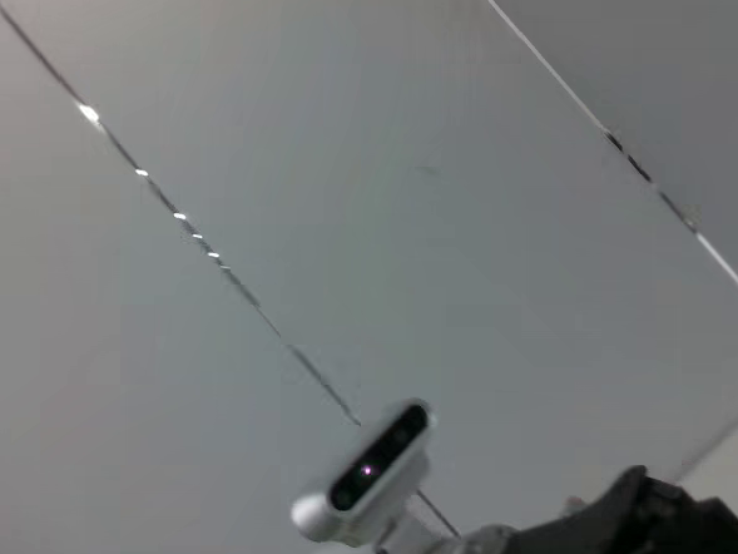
Question: Estimate the camera's range to the spot at (682, 361).
Answer: 82.1 cm

Question: Does the spot at (466, 65) or the spot at (672, 45) sit farther from the camera?
Answer: The spot at (466, 65)

Question: Looking at this photo, what's the depth of the spot at (464, 255)?
Answer: 81.7 cm

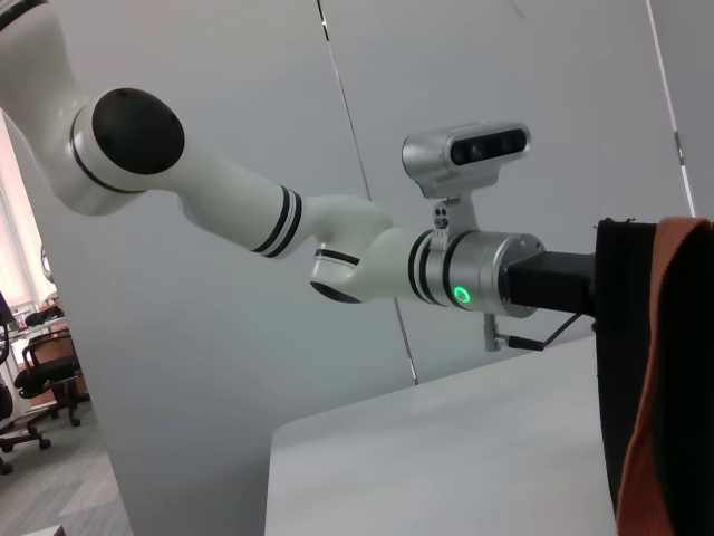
Question: Estimate the camera's range to the spot at (549, 313).
Answer: 89.4 cm

Question: Does the spot at (51, 413) or the spot at (194, 73) sit farther from the camera?
Answer: The spot at (51, 413)

Question: Looking at this photo, what's the depth of the spot at (230, 383)?
Answer: 84.3 cm

